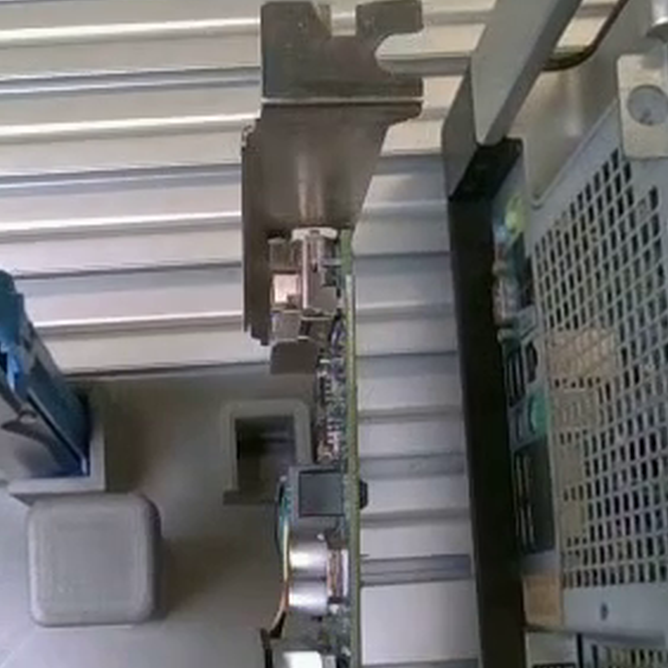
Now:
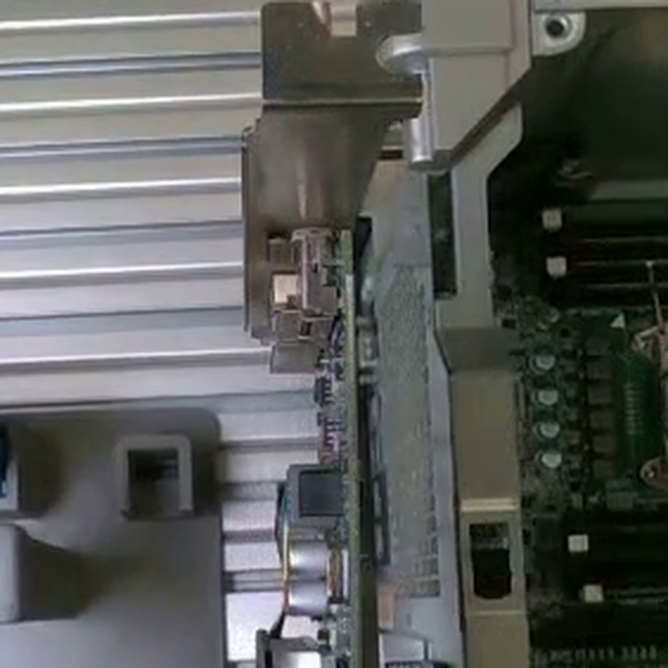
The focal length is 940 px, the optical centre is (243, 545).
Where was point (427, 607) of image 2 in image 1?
[649, 595]
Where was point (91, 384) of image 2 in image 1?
[176, 348]
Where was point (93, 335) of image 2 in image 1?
[177, 290]
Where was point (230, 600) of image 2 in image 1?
hidden
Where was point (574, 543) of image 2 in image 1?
out of view
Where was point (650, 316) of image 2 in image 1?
out of view
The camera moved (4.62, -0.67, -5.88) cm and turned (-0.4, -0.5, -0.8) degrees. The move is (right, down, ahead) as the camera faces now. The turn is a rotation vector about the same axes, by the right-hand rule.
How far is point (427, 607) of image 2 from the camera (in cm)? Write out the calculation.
Match in image 1: (649, 595)
Lens distortion: small
Without the rotation = (649, 595) rotated by (0.4, 0.5, 0.8) degrees = (658, 594)
Parallax in x = 658 - 427 = 231 px
Pixels from centre = 658 - 243 = 415 px
Depth = (focal length * move right - pixels from centre * move ahead) / parallax = (940 * 4.62 - 415 * (-5.88)) / 231 = (4342.8 - (-2440.2)) / 231 = 6783 / 231 = 29.4 cm
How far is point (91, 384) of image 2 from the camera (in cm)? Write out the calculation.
Match in image 1: (176, 348)
Lens distortion: small
Without the rotation = (176, 348) rotated by (0.4, 0.5, 0.8) degrees = (187, 340)
Parallax in x = 187 - 91 = 96 px
Pixels from centre = 187 - 243 = -56 px
Depth = (focal length * move right - pixels from centre * move ahead) / parallax = (940 * 4.62 - (-56) * (-5.88)) / 96 = (4342.8 - 329.28) / 96 = 4013.52 / 96 = 41.8 cm
